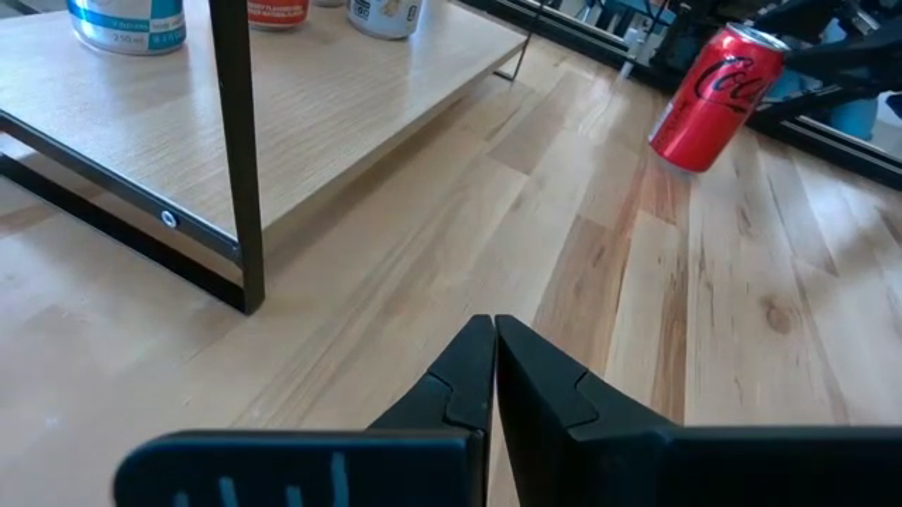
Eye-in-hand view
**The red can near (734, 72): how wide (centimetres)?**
Roughly 6.1cm.

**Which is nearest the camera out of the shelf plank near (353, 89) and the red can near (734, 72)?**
The shelf plank.

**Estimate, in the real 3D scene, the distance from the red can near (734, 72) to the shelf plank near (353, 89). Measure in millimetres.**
Roughly 300mm.

